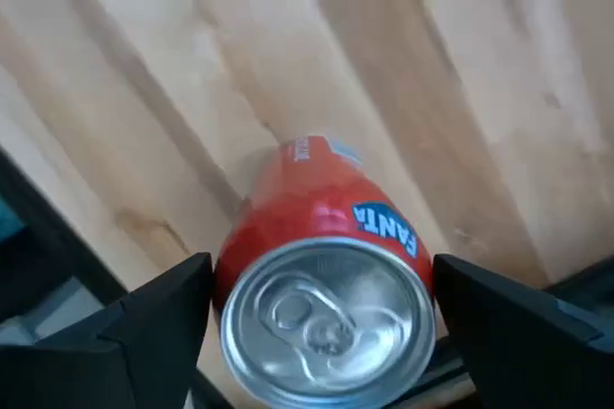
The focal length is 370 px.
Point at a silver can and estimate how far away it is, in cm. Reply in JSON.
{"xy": [329, 334], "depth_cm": 9.0}
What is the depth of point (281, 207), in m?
0.094
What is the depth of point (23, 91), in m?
0.193
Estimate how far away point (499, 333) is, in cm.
7.7
